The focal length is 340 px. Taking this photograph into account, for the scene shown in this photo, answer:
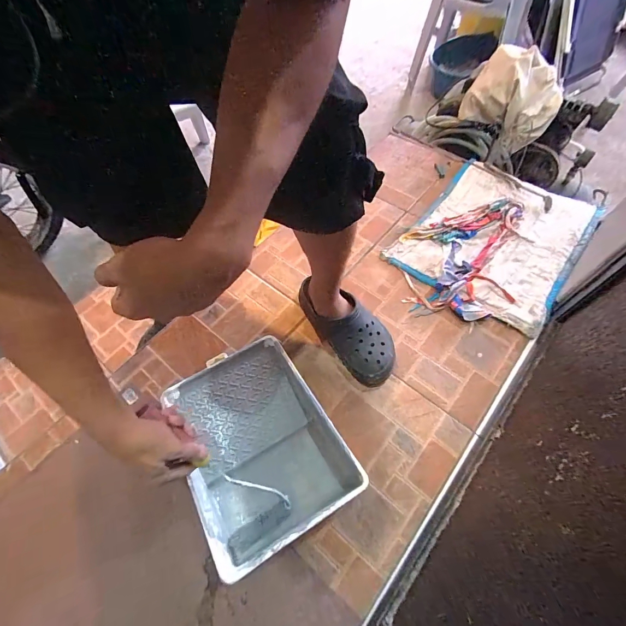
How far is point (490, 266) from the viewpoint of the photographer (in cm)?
79.9

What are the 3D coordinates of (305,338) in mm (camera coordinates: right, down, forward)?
(-16, 57, 748)

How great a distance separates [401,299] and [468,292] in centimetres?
14.7

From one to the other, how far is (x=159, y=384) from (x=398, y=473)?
0.499 metres

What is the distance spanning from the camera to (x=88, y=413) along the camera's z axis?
363 millimetres

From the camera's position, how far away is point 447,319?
759 millimetres

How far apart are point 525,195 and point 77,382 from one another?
1056mm

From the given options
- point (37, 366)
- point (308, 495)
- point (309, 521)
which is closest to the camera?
point (37, 366)

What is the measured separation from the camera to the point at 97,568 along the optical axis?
54.5 centimetres

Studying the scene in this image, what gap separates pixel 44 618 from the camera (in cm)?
50.8

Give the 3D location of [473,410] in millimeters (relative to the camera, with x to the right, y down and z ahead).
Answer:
(308, 187, 658)

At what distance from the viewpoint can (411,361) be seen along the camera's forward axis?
2.327 feet

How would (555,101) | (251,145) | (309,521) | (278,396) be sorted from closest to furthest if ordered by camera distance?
1. (251,145)
2. (309,521)
3. (278,396)
4. (555,101)

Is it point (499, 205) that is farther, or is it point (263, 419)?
point (499, 205)

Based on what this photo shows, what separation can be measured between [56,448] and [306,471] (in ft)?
1.557

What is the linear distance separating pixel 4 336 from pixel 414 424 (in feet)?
2.013

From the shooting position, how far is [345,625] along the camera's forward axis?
0.501 meters

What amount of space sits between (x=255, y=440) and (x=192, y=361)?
22.6 centimetres

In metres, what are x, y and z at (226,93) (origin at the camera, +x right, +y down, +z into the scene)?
(-0.069, -0.174, 0.271)

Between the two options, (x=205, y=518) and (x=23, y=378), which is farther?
(x=23, y=378)

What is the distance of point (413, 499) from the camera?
58.3cm

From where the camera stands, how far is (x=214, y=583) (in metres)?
0.535

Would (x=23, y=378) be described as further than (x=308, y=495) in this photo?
Yes
